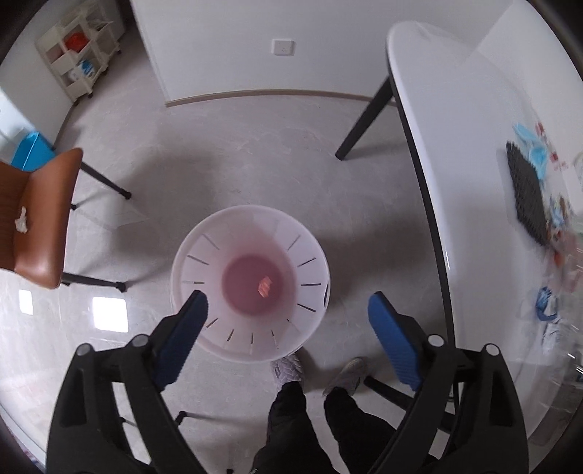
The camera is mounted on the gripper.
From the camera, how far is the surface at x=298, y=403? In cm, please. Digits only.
57.9

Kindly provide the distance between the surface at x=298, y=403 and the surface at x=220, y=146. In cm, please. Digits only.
110.8

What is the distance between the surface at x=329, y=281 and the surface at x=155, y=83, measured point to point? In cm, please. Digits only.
160.0

